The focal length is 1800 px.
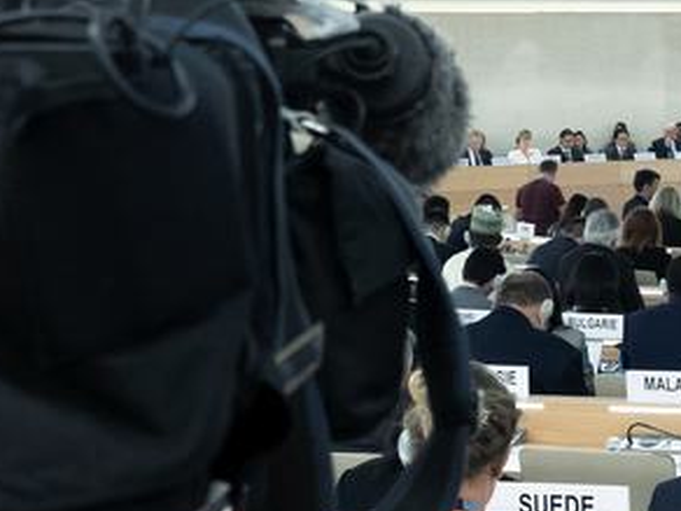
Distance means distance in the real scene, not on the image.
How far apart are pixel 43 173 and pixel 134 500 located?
0.17 metres

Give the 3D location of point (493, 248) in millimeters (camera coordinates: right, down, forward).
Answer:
(880, -38, 10399)

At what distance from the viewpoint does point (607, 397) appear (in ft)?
24.4

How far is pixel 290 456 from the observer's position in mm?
1147

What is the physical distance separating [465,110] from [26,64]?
1.60 ft

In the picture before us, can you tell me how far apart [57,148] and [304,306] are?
270 millimetres

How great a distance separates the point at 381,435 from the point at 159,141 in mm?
428

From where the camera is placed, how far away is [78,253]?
2.93ft

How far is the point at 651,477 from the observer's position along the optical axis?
5.42 metres

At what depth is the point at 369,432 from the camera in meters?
1.23

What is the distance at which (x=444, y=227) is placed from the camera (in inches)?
435

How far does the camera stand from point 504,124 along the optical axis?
21.6 m

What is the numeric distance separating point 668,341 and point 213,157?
7.06 metres

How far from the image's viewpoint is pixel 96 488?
2.98 feet

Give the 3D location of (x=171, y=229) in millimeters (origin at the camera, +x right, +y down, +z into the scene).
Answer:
(-80, -13, 909)

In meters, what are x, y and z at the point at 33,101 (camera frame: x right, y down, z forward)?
(-0.14, -0.07, 0.88)

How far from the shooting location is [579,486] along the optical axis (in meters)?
4.73

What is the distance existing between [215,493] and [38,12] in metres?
0.32
